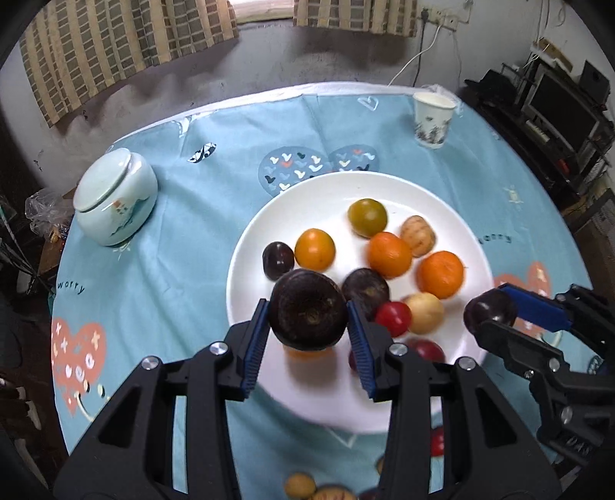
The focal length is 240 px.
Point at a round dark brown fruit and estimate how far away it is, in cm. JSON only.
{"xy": [308, 323], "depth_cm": 10.6}
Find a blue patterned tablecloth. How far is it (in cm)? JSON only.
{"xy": [173, 269], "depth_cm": 22.5}
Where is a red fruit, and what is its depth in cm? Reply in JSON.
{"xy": [393, 317], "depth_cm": 15.8}
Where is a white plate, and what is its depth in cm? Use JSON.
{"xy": [384, 185], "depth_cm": 24.9}
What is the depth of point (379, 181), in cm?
24.9
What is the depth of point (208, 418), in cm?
4.3
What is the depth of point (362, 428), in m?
0.128
